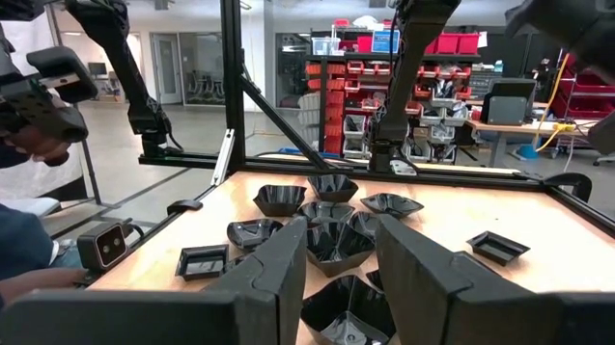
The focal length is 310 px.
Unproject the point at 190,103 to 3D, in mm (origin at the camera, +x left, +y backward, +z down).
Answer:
(1949, -5274, -1151)

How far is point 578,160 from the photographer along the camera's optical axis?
144.53 inches

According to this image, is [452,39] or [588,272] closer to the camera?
[588,272]

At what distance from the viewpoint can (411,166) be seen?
2.572 feet

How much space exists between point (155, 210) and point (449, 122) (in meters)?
2.447

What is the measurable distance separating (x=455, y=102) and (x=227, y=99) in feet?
6.461

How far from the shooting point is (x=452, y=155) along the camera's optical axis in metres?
2.403

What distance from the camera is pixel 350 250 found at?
44.1 cm

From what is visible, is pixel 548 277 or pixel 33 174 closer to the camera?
pixel 548 277

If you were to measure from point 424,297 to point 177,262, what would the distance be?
41.5cm

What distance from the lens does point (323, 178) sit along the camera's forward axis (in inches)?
26.43

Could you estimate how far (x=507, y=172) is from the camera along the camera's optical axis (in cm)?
79.9

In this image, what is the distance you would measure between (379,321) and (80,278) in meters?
0.362

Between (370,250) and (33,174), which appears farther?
(33,174)

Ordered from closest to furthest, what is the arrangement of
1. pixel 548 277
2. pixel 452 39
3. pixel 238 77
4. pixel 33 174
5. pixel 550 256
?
pixel 548 277 < pixel 550 256 < pixel 238 77 < pixel 452 39 < pixel 33 174

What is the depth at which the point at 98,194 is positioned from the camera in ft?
9.272

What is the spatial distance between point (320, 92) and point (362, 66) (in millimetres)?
486

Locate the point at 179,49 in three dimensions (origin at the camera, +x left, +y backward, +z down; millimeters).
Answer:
(2019, -4966, -1936)

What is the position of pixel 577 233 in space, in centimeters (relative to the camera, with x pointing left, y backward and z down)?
(-45.3, -52.1, 10.3)

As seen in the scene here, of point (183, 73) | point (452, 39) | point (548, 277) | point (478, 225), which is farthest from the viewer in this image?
point (183, 73)

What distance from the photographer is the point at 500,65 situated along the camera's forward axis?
3495 mm

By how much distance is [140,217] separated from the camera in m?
2.557

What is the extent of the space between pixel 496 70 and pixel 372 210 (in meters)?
3.716
